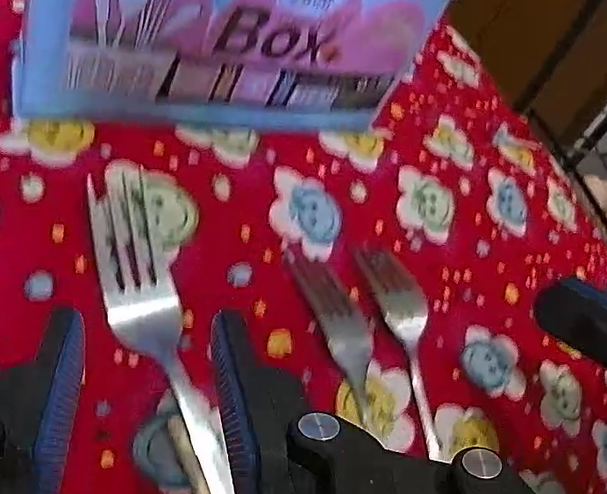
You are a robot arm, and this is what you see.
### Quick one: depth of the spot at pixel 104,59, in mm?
The spot at pixel 104,59 sits about 186 mm away.

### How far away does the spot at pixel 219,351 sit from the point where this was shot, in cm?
Roughly 10.6 cm.

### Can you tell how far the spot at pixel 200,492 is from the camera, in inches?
5.9 in from the camera.

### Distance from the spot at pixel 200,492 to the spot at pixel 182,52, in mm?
Looks like 157 mm.

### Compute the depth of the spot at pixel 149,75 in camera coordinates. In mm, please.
200 mm, roughly.

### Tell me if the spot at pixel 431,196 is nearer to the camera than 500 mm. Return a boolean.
true

